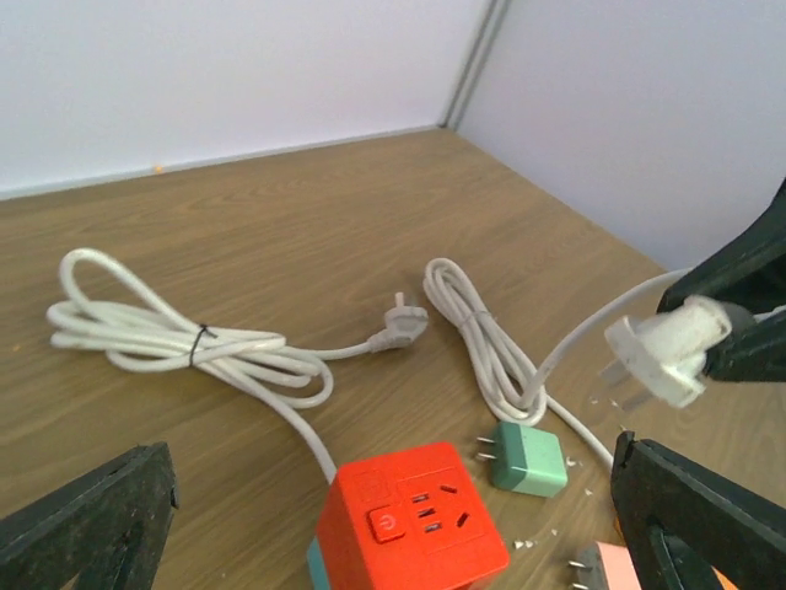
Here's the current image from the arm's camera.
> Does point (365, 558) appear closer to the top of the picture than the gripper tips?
No.
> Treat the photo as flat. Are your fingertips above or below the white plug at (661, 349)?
In the photo, the fingertips are below the white plug at (661, 349).
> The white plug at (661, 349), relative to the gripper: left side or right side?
I'd say right.
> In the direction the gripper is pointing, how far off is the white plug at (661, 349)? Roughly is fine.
5 centimeters.
